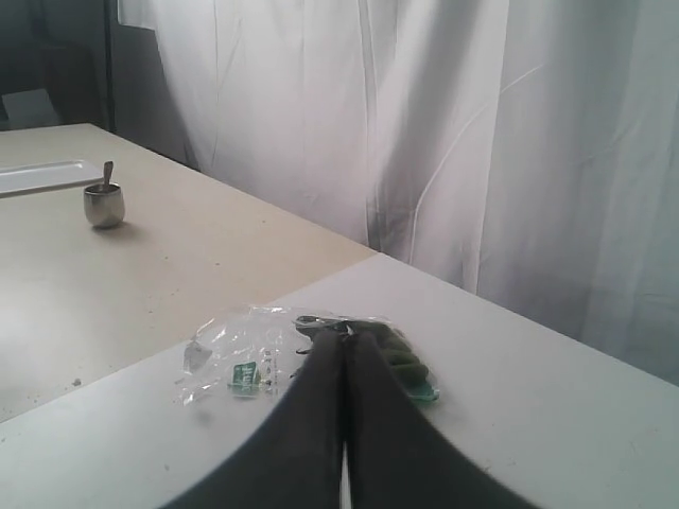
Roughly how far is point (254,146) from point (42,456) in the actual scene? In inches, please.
34.2
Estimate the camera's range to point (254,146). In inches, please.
48.1
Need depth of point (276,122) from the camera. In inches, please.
44.9
